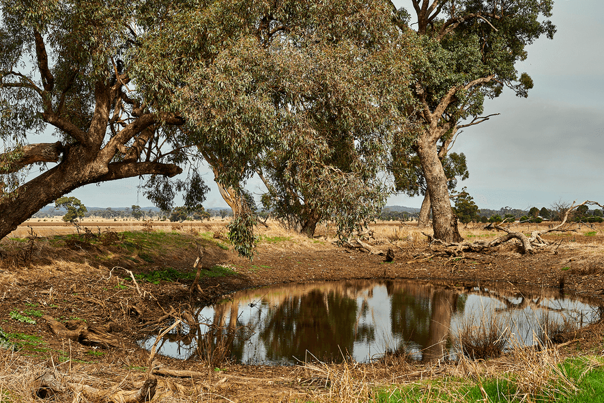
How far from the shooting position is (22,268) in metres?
13.3

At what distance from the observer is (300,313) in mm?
13594

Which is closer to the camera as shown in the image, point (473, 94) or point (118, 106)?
point (118, 106)

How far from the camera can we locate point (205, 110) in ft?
35.5

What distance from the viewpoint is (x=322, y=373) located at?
20.0 ft

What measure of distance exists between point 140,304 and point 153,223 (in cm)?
2039

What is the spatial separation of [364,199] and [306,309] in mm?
4393

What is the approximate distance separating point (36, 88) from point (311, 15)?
7598mm

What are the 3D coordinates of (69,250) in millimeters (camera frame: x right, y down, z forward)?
(-7282, 1541, 15848)

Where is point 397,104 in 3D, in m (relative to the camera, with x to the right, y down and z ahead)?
(2.99, -3.03, 15.64)

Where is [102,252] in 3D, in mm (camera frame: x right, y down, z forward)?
(-6700, 1725, 16999)

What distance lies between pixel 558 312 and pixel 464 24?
1781cm

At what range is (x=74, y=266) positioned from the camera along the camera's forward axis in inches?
578

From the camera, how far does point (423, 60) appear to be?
1971cm

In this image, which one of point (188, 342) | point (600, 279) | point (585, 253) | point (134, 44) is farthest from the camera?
point (585, 253)

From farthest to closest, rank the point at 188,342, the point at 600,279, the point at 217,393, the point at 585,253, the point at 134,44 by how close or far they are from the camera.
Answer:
the point at 585,253
the point at 600,279
the point at 134,44
the point at 188,342
the point at 217,393

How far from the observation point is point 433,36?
24995 millimetres

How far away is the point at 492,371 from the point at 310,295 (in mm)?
10768

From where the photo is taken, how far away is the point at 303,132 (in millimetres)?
11398

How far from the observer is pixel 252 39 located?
11619 mm

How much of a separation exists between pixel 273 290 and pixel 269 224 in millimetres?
10496

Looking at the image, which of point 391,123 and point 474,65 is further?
point 474,65

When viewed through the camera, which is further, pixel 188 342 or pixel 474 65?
pixel 474 65
